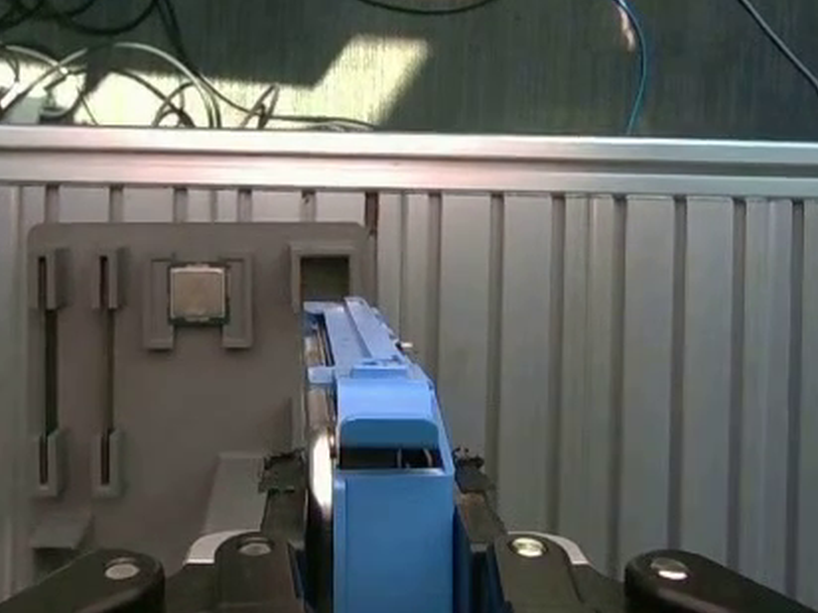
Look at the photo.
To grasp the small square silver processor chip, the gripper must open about 0.034 m.
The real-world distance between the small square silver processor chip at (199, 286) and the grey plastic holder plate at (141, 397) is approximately 0.078 m.
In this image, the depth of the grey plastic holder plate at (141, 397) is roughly 0.475 m.
